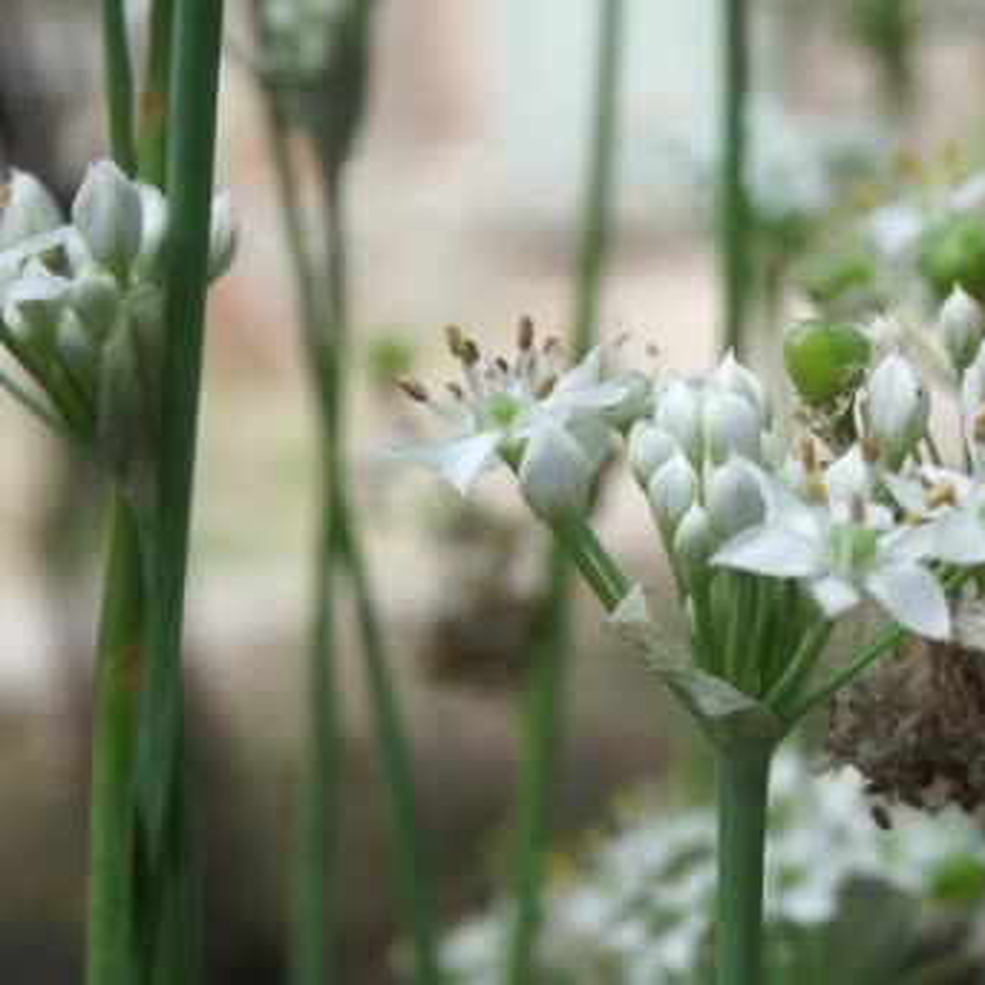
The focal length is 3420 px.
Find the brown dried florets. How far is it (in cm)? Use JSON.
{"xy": [960, 718], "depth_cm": 19.0}
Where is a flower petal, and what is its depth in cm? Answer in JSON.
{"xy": [770, 554], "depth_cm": 16.8}
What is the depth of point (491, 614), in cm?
31.1
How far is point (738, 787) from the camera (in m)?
0.176
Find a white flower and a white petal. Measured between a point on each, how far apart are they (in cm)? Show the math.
White flower: pixel (514, 407), depth ≈ 18.6 cm
White petal: pixel (450, 456), depth ≈ 18.1 cm
Gap in the image plane ≈ 0.4 cm
Depth gap = 18.6 − 18.1 = 0.5 cm
Total distance = √(gap in the image plane² + depth gap²) = √(0.4² + 0.5²) = 0.6 cm
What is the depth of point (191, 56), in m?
0.174
